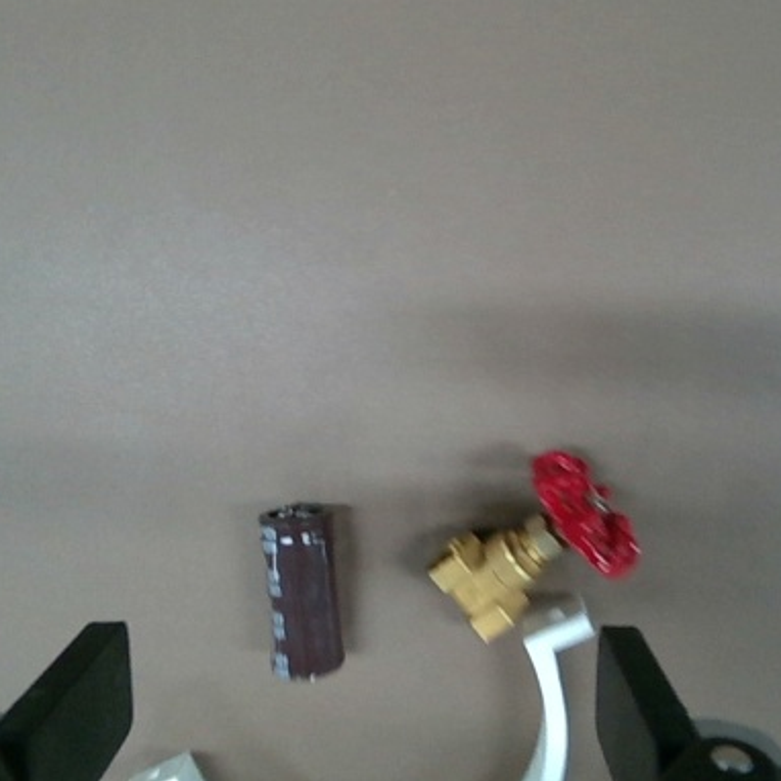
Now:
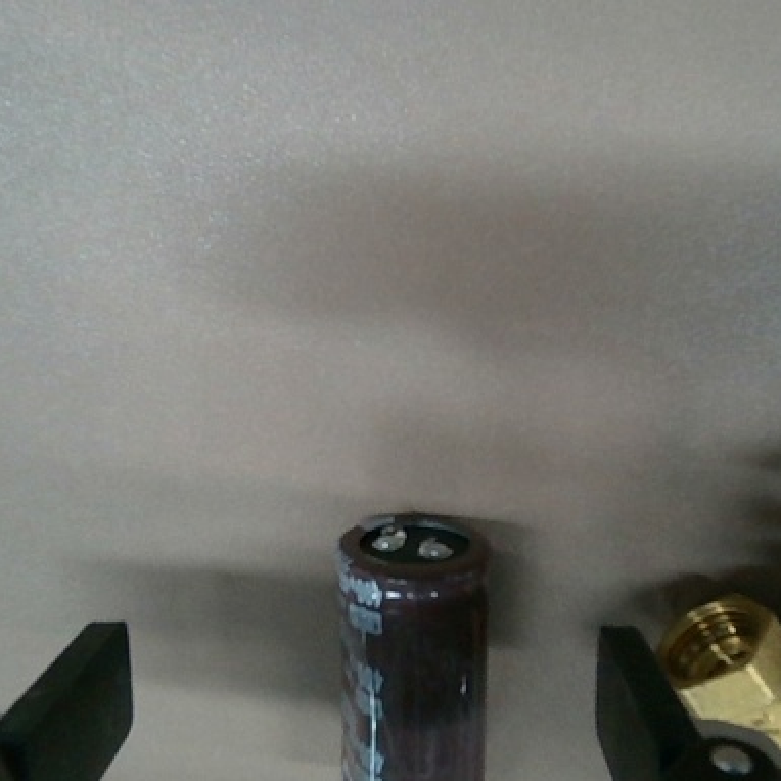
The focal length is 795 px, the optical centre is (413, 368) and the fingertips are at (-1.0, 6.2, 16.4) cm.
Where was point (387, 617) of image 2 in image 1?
[280, 547]
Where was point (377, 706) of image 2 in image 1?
[278, 590]
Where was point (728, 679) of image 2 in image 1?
[449, 565]
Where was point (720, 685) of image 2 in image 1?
[446, 568]
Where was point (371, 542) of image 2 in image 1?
[274, 514]
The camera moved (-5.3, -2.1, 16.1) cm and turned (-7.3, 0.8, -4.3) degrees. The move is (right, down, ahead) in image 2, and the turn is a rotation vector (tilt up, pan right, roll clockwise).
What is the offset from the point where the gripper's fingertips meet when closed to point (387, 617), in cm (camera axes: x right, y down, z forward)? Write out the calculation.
Same point in image 1: (280, 547)
Lens distortion: small
With the camera's turn undone = (280, 547) rotated by (7.3, -0.8, 4.3) degrees = (262, 433)
Disparity in y = 433 - 617 = -184 px
Pixels from centre = 433 - 368 = 65 px
Depth = (focal length * move down - pixels from centre * move ahead) / disparity = (795 * (-2.1) - 65 * 16.1) / (-184) = (-1669.5 - 1046.5) / (-184) = -2716 / (-184) = 14.8 cm
Right of the camera = (x - centre x) * depth / focal length = (387 - 413) * 14.8 / 795 = -0.5 cm
Down from the camera = (y - centre y) * depth / focal length = (617 - 368) * 14.8 / 795 = 4.6 cm
From the fingertips = (right, down, depth) - fingertips = (-0.5, 4.6, 14.8) - (-1.0, 6.2, 16.4) = (0.5, -1.6, -1.6) cm
Between the fingers? maybe
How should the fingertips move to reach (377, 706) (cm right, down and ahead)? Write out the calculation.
Same point in image 1: (278, 590)
Lens distortion: small
With the camera's turn undone = (278, 590) rotated by (7.3, -0.8, 4.3) degrees = (258, 474)
Disparity in y = 474 - 706 = -232 px
Pixels from centre = 474 - 368 = 106 px
Depth = (focal length * move down - pixels from centre * move ahead) / disparity = (795 * (-2.1) - 106 * 16.1) / (-232) = (-1669.5 - 1706.6) / (-232) = -3376.1 / (-232) = 14.6 cm
Right of the camera = (x - centre x) * depth / focal length = (377 - 413) * 14.6 / 795 = -0.7 cm
Down from the camera = (y - centre y) * depth / focal length = (706 - 368) * 14.6 / 795 = 6.2 cm
From the fingertips = (right, down, depth) - fingertips = (-0.7, 6.2, 14.6) - (-1.0, 6.2, 16.4) = (0.3, 0.0, -1.8) cm
Between the fingers? yes
